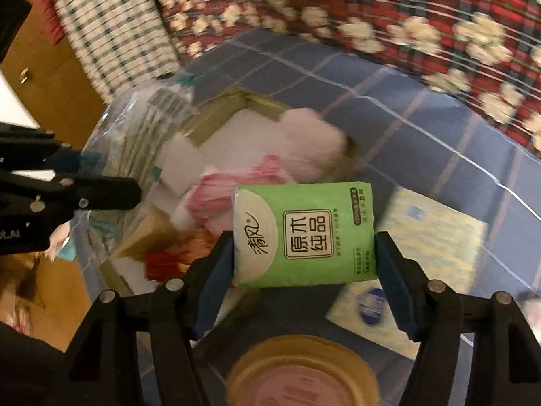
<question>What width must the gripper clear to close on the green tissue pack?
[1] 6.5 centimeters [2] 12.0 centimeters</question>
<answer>[1]</answer>
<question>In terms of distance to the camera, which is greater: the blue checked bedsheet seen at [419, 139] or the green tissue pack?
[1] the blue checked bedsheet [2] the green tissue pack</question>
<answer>[1]</answer>
